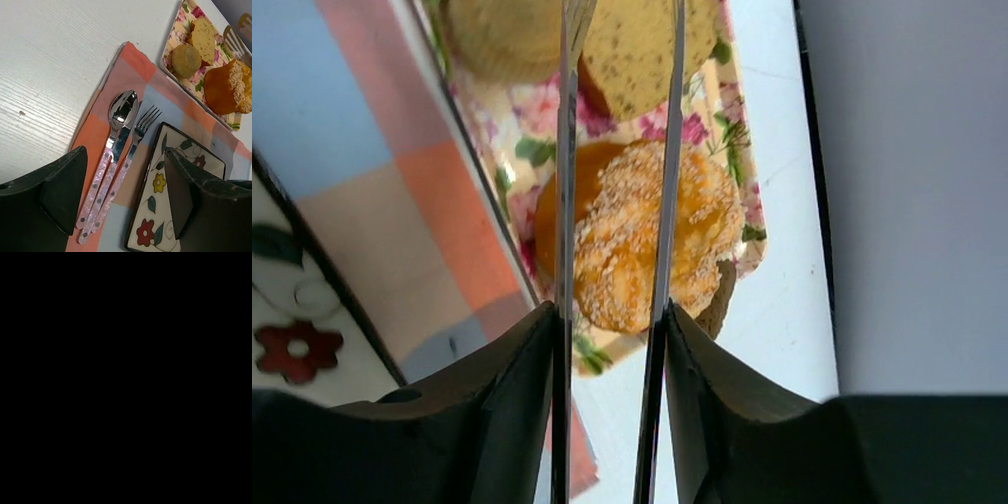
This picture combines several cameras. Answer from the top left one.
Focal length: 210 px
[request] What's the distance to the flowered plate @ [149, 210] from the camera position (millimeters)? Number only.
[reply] 331
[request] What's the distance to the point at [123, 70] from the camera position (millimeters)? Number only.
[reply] 331
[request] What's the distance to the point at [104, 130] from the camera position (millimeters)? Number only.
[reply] 308
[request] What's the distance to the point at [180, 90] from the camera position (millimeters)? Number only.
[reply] 408
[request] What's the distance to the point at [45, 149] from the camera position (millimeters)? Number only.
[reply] 265
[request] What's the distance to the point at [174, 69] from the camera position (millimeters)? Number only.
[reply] 412
